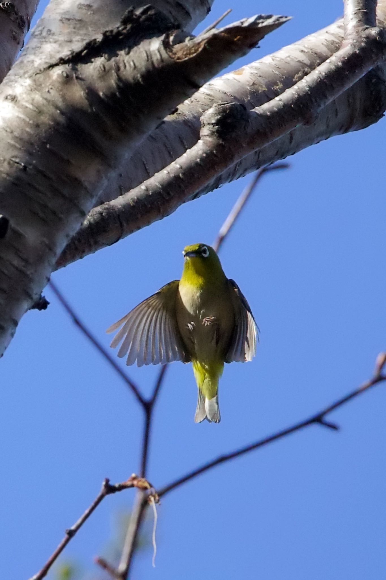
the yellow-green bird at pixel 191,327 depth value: 645 millimetres
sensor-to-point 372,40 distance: 372 millimetres
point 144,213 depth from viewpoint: 342 millimetres
